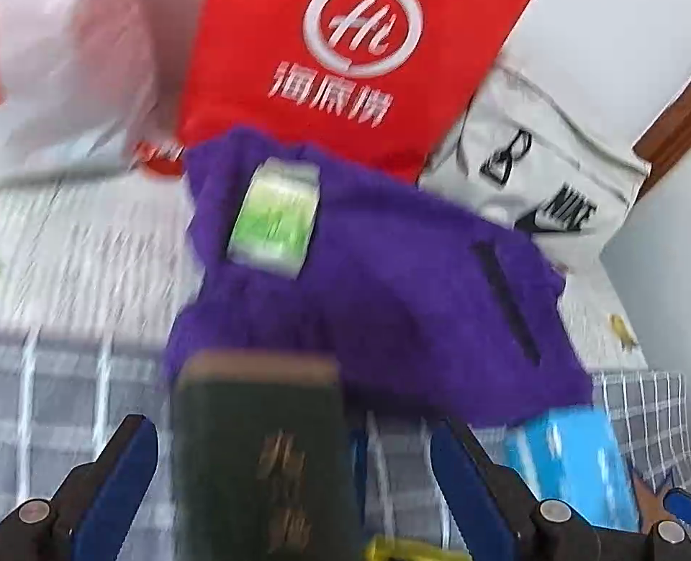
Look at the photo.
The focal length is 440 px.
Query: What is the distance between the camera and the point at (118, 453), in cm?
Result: 8.3
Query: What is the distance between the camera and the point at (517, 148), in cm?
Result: 40.7
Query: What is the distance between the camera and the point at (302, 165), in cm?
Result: 33.6
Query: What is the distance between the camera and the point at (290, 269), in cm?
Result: 30.6
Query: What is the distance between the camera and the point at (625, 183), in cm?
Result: 48.9
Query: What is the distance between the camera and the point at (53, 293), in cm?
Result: 22.9
